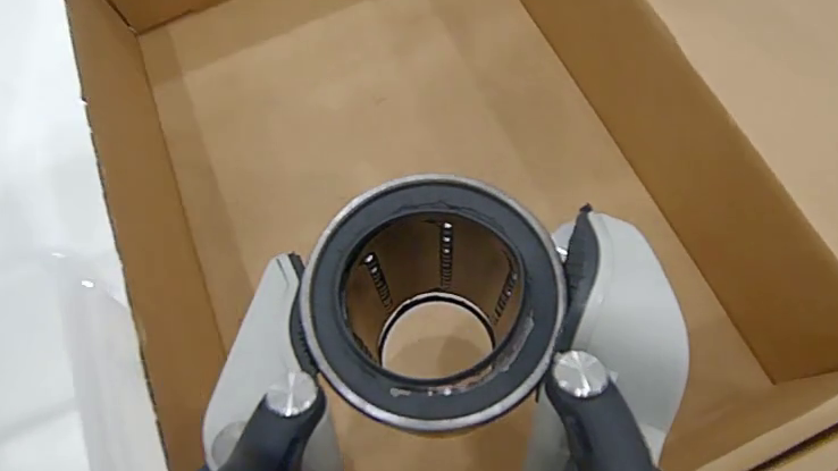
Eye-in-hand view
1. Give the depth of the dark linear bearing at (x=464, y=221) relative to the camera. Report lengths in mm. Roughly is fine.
115 mm
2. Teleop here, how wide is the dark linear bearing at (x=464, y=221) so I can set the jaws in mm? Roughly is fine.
51 mm
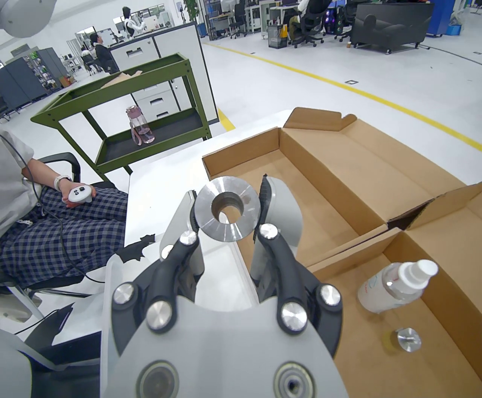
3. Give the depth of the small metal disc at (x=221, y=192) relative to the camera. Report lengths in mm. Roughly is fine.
111 mm
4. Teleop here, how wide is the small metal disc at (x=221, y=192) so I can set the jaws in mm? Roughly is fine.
39 mm
